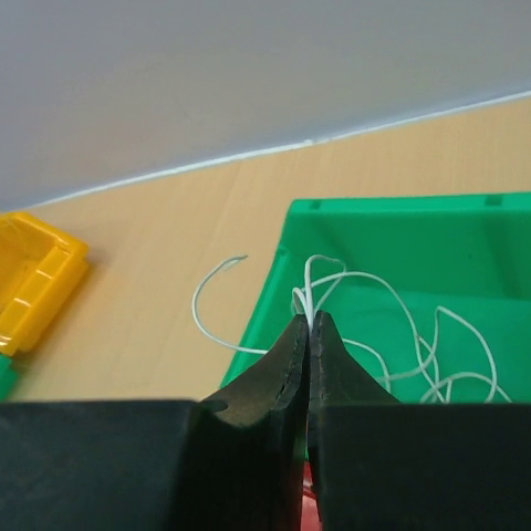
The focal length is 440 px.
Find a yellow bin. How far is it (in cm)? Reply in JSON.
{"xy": [10, 315], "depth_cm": 38.4}
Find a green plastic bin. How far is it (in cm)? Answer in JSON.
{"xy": [499, 259], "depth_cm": 20.3}
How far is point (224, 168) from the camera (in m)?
0.446
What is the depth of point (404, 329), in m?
0.252
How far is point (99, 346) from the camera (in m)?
0.374
